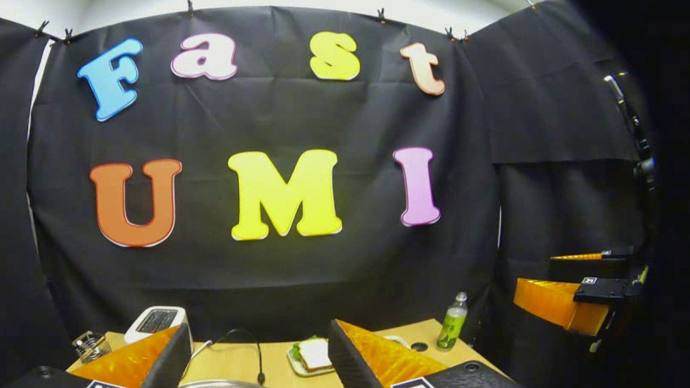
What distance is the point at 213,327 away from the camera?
25.99 inches

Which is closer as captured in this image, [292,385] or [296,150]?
[292,385]

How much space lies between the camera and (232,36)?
70.9 centimetres

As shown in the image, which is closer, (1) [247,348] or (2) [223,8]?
(1) [247,348]

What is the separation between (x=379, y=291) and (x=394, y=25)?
3.825ft

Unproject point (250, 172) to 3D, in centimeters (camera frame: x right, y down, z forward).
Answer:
(-26.0, -7.1, 72.0)

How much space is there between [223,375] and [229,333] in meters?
0.215

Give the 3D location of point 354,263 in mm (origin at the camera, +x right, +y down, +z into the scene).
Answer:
(36, 241, 822)

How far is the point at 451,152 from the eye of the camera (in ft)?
3.140

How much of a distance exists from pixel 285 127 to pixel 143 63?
53.4 cm

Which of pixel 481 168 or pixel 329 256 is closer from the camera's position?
pixel 329 256

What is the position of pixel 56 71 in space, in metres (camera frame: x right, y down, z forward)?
(-0.928, -0.541, 0.434)

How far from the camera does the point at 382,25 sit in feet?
3.020

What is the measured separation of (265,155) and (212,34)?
52.4 cm

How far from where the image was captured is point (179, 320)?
0.484 metres

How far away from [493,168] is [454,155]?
7.57 inches

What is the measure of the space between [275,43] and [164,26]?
0.404 m

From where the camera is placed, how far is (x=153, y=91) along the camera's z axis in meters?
0.611

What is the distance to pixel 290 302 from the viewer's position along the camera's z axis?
74.8 centimetres

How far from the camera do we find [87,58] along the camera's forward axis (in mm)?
490

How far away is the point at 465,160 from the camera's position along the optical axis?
37.81 inches
